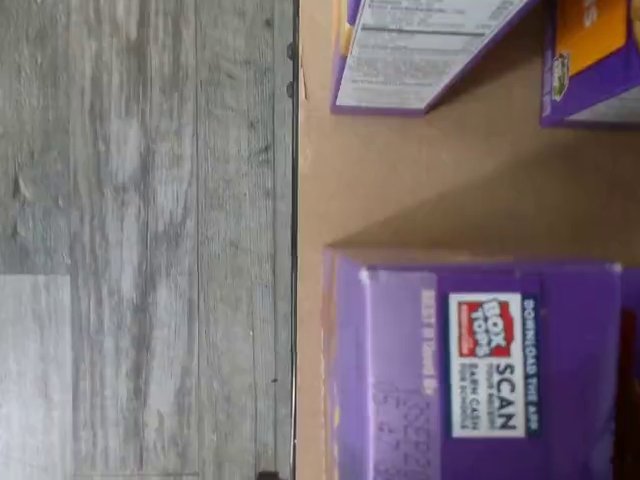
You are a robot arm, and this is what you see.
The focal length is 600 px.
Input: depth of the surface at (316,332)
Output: 30.5 cm
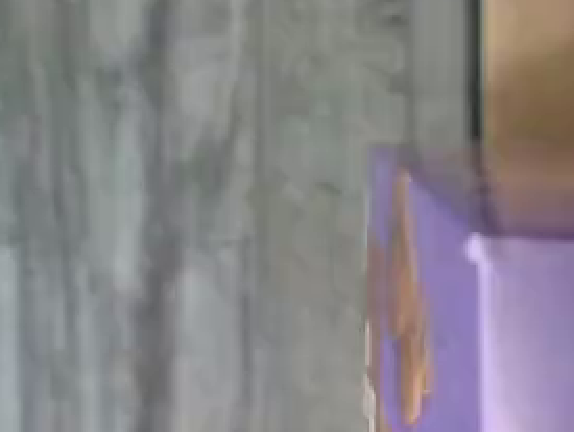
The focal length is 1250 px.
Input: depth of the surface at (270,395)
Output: 39.7 cm
